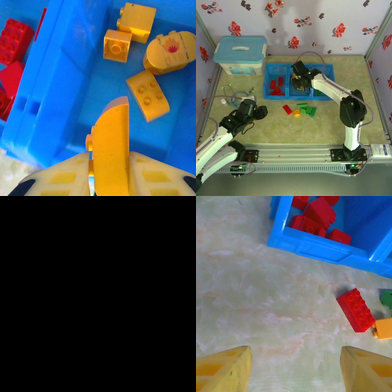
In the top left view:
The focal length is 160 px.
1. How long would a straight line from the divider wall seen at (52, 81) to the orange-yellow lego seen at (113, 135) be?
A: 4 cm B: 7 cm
B
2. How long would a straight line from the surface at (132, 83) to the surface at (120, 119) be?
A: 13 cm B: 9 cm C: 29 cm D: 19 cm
A
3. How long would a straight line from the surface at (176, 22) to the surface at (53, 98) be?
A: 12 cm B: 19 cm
B
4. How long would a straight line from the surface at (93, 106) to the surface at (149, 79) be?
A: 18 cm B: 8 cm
B
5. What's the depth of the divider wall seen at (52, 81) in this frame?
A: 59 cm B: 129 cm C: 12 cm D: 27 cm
C
